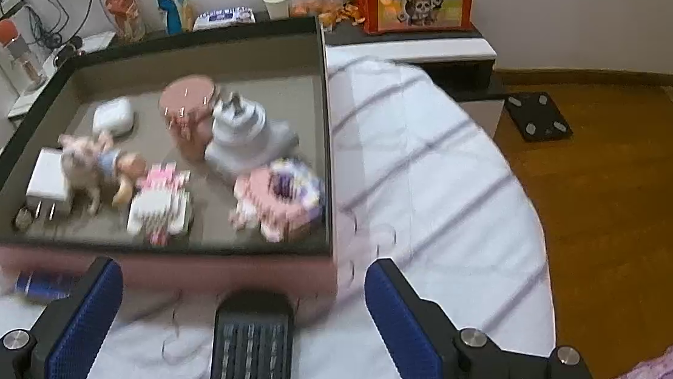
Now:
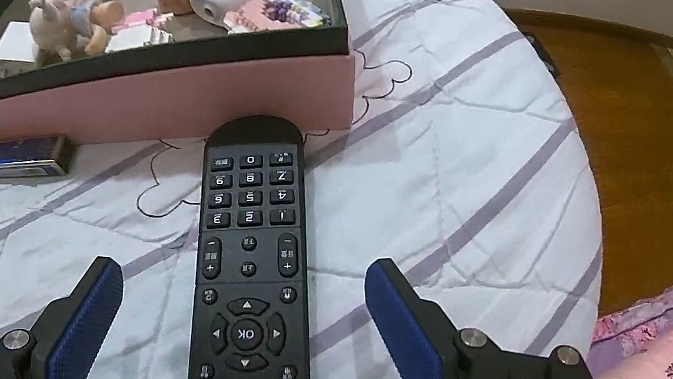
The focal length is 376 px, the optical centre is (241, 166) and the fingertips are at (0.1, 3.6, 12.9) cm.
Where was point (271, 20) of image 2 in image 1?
[275, 195]
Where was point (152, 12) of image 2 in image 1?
[171, 169]
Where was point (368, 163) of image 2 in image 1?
[345, 330]
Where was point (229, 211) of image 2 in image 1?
[233, 369]
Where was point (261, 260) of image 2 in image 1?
out of view
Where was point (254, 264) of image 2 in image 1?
out of view
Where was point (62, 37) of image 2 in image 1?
[92, 180]
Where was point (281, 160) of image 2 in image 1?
[275, 331]
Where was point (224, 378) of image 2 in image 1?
out of view
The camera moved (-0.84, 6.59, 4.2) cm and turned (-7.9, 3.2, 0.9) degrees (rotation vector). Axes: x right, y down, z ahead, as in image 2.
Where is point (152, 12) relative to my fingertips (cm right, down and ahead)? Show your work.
In image 1: (171, 169)
Lens distortion: too large to triangulate
Depth ~ 22.0 cm
Right of the camera ~ -5.7 cm
Down from the camera ~ -9.8 cm
Offset = (right, down, depth) - fingertips = (-5.7, -9.8, 22.0) - (0.1, 3.6, 12.9) = (-5.8, -13.4, 9.1) cm
Would the fingertips close on that exact spot? no
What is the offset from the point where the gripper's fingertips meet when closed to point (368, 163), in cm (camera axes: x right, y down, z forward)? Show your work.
In image 1: (345, 330)
Lens distortion: too large to triangulate
Depth ~ 16.5 cm
Right of the camera ~ 5.8 cm
Down from the camera ~ -0.1 cm
Offset = (right, down, depth) - fingertips = (5.8, -0.1, 16.5) - (0.1, 3.6, 12.9) = (5.7, -3.7, 3.6) cm
Would the fingertips close on that exact spot? no
